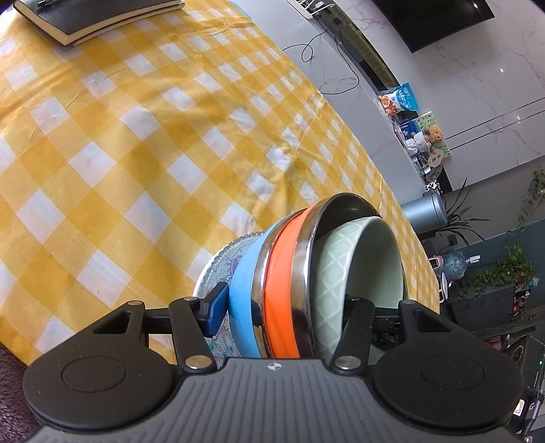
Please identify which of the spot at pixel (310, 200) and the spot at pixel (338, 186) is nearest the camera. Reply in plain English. The nearer one is the spot at pixel (310, 200).
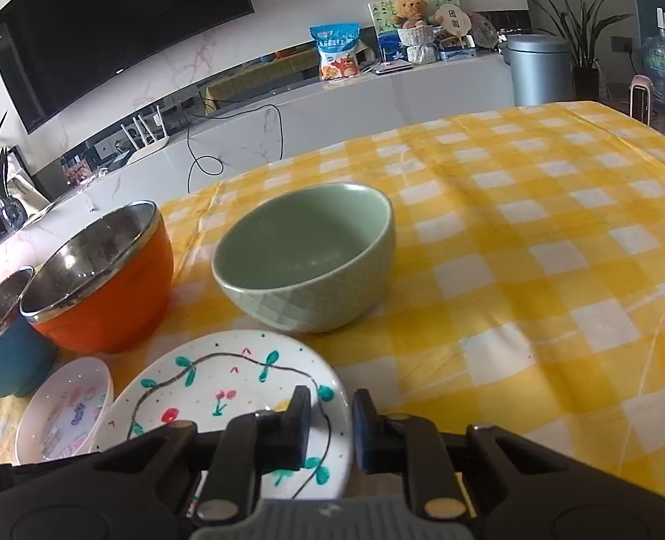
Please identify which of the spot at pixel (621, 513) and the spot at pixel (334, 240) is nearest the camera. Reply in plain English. The nearer one is the spot at pixel (621, 513).
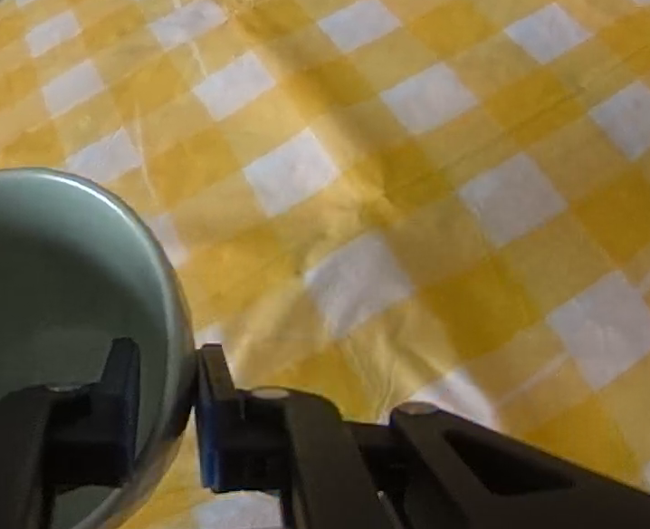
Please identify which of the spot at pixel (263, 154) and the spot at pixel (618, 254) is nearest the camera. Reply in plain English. The nearer one is the spot at pixel (618, 254).
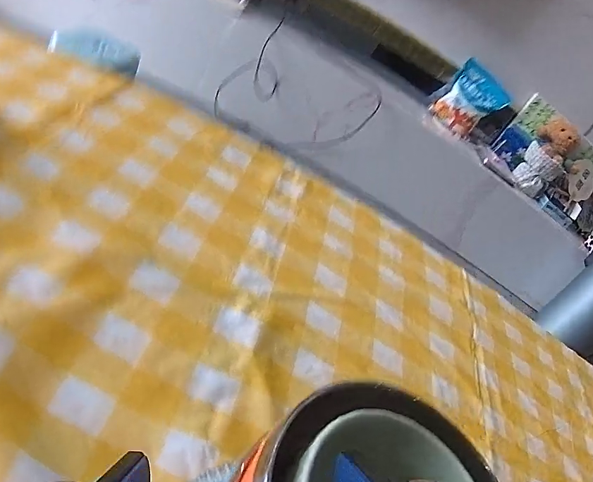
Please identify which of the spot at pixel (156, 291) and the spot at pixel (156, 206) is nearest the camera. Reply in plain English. The nearer one is the spot at pixel (156, 291).
